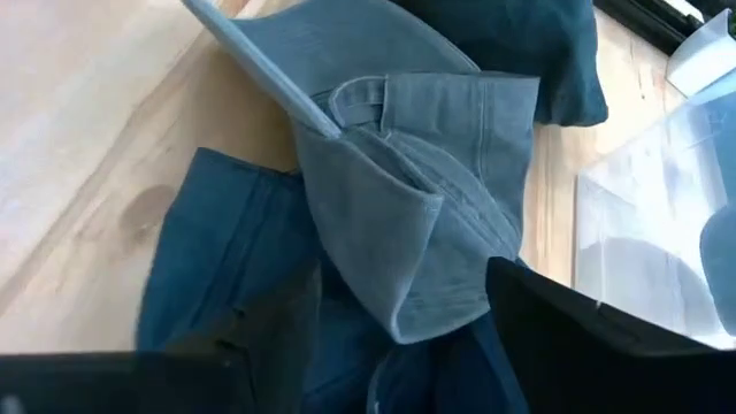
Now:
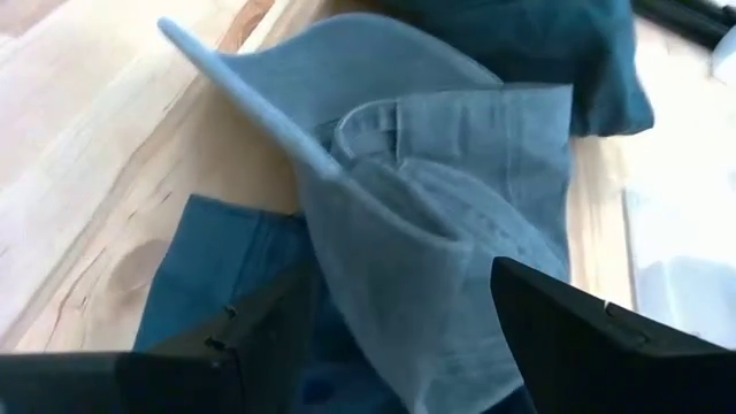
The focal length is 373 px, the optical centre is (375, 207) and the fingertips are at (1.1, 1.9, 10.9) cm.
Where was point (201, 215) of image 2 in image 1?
[208, 166]
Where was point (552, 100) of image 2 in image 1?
[521, 90]
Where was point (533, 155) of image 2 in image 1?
[500, 137]
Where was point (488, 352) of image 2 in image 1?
[446, 296]
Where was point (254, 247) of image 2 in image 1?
[254, 198]
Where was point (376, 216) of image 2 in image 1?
[370, 173]
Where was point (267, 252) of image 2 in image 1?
[265, 203]
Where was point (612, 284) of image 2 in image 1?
[556, 257]
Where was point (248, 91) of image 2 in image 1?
[258, 54]
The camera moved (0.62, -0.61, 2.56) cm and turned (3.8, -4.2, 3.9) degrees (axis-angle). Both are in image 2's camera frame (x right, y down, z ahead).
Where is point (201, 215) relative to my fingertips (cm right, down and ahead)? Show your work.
Match in image 1: (208, 166)
Lens distortion: small
Without the rotation = (208, 166) rotated by (-3.8, 4.2, -3.9) degrees = (239, 202)
Disparity in x = 239 - 201 = 38 px
Pixels from centre = 239 - 375 = -136 px
Depth = (focal length · move right - pixels from centre · move ahead) / disparity = (373 · 0.62 - (-136) · 2.56) / 38 = (231.26 - (-348.16)) / 38 = 579.42 / 38 = 15.2 cm
Right of the camera = (x - centre x) · depth / focal length = (201 - 375) · 15.2 / 373 = -7.1 cm
Down from the camera = (y - centre y) · depth / focal length = (215 - 207) · 15.2 / 373 = 0.3 cm
From the fingertips = (right, down, depth) - fingertips = (-7.1, 0.3, 15.2) - (1.1, 1.9, 10.9) = (-8.2, -1.6, 4.3) cm
Is that point where the fingertips would close? no
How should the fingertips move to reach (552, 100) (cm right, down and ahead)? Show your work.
Match in image 1: (521, 90)
Lens distortion: small
Without the rotation = (521, 90) rotated by (-3.8, 4.2, -3.9) degrees = (543, 103)
Disparity in x = 543 - 552 = -9 px, too small to triangulate
Estimated depth ≈ 20.8 cm
Right of the camera = (x - centre x) · depth / focal length = (552 - 375) · 20.8 / 373 = 9.9 cm
Down from the camera = (y - centre y) · depth / focal length = (100 - 207) · 20.8 / 373 = -6.0 cm
From the fingertips = (right, down, depth) - fingertips = (9.9, -6.0, 20.8) - (1.1, 1.9, 10.9) = (8.8, -7.9, 9.9) cm
Is that point where the fingertips would close? no
